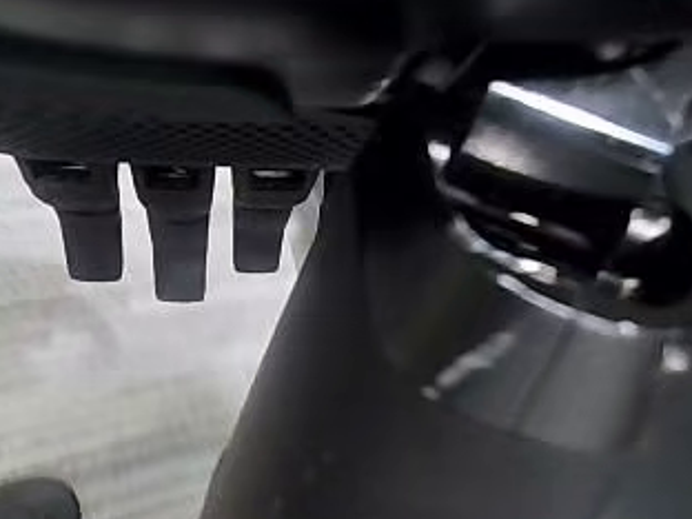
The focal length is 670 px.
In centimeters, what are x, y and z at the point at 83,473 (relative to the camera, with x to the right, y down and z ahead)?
(-20.8, 16.9, 50.3)

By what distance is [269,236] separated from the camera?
0.15 metres

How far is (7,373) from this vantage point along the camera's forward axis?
1.627ft

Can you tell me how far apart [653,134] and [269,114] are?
0.110ft

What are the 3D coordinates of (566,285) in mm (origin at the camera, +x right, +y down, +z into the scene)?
(18, 2, 58)

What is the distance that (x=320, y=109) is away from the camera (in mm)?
65

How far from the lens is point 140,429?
532 mm

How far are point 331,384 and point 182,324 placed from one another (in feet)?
1.74

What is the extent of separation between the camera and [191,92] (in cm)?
6.1

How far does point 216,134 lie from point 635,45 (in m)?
0.04

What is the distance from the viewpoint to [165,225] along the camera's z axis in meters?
0.16

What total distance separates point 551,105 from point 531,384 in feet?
0.08

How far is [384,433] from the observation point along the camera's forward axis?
6.0 cm

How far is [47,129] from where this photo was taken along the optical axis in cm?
7.3

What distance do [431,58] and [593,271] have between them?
23 millimetres

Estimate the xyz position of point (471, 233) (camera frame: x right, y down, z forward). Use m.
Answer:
(0.010, -0.002, 0.058)

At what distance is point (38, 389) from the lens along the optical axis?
1.651 feet
